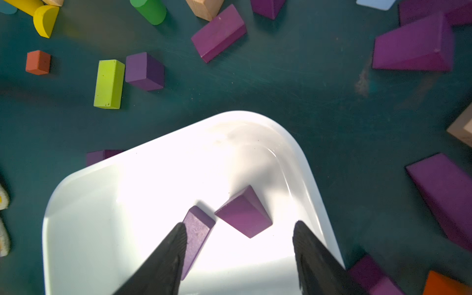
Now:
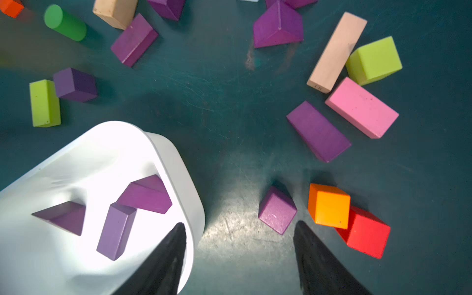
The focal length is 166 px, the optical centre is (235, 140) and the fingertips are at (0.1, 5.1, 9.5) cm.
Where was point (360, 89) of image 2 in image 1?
out of view
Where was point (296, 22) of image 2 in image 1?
[447, 45]
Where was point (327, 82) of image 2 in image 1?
out of view
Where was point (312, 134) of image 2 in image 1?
[456, 208]
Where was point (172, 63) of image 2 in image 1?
[257, 67]
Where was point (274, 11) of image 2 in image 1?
[429, 26]
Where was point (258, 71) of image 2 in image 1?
[372, 98]
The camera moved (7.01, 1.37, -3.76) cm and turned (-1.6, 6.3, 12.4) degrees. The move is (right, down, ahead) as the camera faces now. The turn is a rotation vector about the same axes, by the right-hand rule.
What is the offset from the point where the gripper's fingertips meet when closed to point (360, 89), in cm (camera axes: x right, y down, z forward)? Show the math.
Same point in image 1: out of view, so can't triangulate
Estimated depth ~ 16.8 cm
Right of the camera ~ 12.6 cm
Down from the camera ~ -4.8 cm
From the fingertips = (right, down, depth) - fingertips = (12.6, -4.8, 16.8) - (0.1, 5.1, 9.5) = (12.5, -9.9, 7.3) cm
Would the fingertips close on that exact spot? no
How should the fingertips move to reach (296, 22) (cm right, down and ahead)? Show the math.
Same point in image 1: (447, 45)
Lens distortion: small
Without the rotation = (447, 45) rotated by (1.6, -6.3, -12.4) degrees = (386, 12)
Shift in x = 386 - 296 = 90 px
Pixels from centre = 386 - 235 = 151 px
Depth = (focal length * move right - pixels from centre * move ahead) / shift = (166 * 7.01 - 151 * (-3.76)) / 90 = (1163.66 - (-567.76)) / 90 = 1731.42 / 90 = 19.2 cm
Right of the camera ~ 7.0 cm
Down from the camera ~ -12.7 cm
From the fingertips = (right, down, depth) - fingertips = (7.0, -12.7, 19.2) - (0.1, 5.1, 9.5) = (6.9, -17.8, 9.7) cm
Would the fingertips close on that exact spot? no
